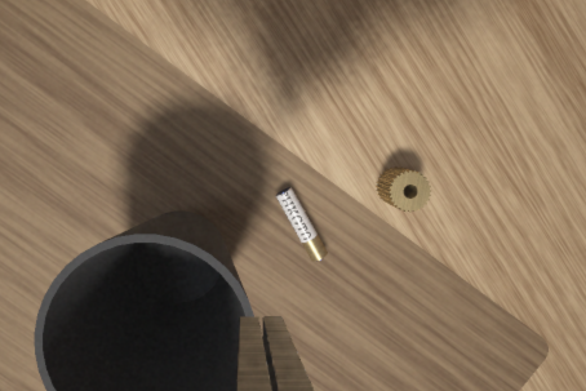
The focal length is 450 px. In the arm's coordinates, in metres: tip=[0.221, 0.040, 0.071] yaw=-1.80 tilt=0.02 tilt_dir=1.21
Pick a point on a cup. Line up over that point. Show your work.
Cup: at (142, 327)
Going straight down, the gripper lands at: (245, 230)
Gap right in the picture ≈ -0.055 m
Gap up in the picture ≈ -0.042 m
Picture right, in the arm's axes = (cos(yaw), sin(yaw)) = (cos(-1.80), sin(-1.80)) = (-0.227, -0.974)
Picture up, in the arm's axes = (-sin(yaw), cos(yaw)) = (0.974, -0.227)
Move = gap right × picture right + gap up × picture up = -0.055 × (-0.227, -0.974) + (-0.042) × (0.974, -0.227) = (-0.028, 0.063) m
Goal = tip + move = (0.221, 0.040) + (-0.028, 0.063) = (0.193, 0.103) m
Distance to move = √((-0.028)² + 0.063²) = 0.069 m
Lined up to begin with (within 0.02 m)? 0.069 ≥ 0.02, so no
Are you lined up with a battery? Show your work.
Battery: at (301, 223)
Going straight down, the gripper lands at: (245, 230)
Gap right in the picture ≈ 0.030 m
Gap up in the picture ≈ 0.006 m
Picture right, in the arm's axes = (cos(yaw), sin(yaw)) = (cos(-1.80), sin(-1.80)) = (-0.227, -0.974)
Picture up, in the arm's axes = (-sin(yaw), cos(yaw)) = (0.974, -0.227)
Move = gap right × picture right + gap up × picture up = 0.030 × (-0.227, -0.974) + 0.006 × (0.974, -0.227) = (-0.001, -0.031) m
Goal = tip + move = (0.221, 0.040) + (-0.001, -0.031) = (0.220, 0.009) m
Distance to move = √((-0.001)² + (-0.031)²) = 0.031 m
Lined up (within 0.02 m)? 0.031 ≥ 0.02, so no
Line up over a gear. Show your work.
Gear: at (395, 185)
Going straight down, the gripper lands at: (245, 230)
Gap right in the picture ≈ 0.080 m
Gap up in the picture ≈ 0.029 m
Picture right, in the arm's axes = (cos(yaw), sin(yaw)) = (cos(-1.80), sin(-1.80)) = (-0.227, -0.974)
Picture up, in the arm's axes = (-sin(yaw), cos(yaw)) = (0.974, -0.227)
Move = gap right × picture right + gap up × picture up = 0.080 × (-0.227, -0.974) + 0.029 × (0.974, -0.227) = (0.010, -0.085) m
Goal = tip + move = (0.221, 0.040) + (0.010, -0.085) = (0.231, -0.045) m
Distance to move = √(0.010² + (-0.085)²) = 0.086 m
Lined up to begin with (within 0.02 m)? 0.086 ≥ 0.02, so no
